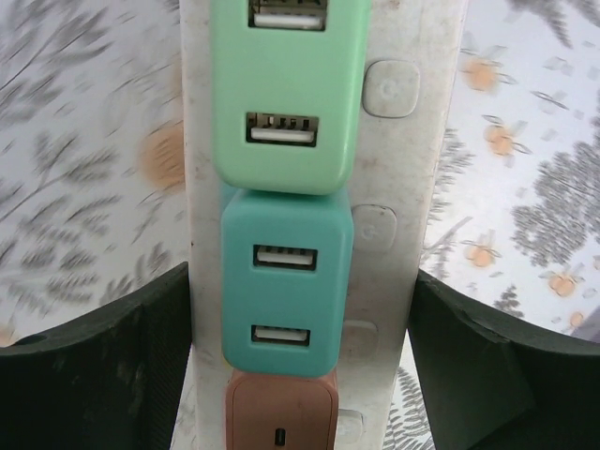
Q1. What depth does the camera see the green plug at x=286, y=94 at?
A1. 6.2 cm.

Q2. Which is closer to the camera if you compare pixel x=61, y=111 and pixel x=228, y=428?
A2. Pixel x=228, y=428.

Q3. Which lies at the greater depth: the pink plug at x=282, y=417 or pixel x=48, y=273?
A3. Pixel x=48, y=273.

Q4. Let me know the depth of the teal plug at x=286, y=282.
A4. 7.3 cm.

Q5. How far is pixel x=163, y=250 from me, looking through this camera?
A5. 17.8 cm.

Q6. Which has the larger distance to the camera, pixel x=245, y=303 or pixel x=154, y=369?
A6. Pixel x=154, y=369.

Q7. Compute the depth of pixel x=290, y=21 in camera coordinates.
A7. 6.0 cm.

